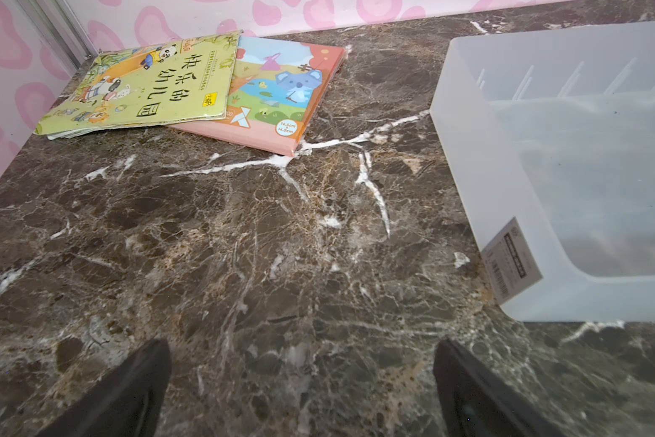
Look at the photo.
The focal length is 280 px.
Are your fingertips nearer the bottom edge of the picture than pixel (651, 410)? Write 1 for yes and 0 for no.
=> 0
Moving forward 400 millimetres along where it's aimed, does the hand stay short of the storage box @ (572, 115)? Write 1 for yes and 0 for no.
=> 0
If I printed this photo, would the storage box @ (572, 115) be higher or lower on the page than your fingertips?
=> Higher
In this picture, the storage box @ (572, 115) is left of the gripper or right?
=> Right
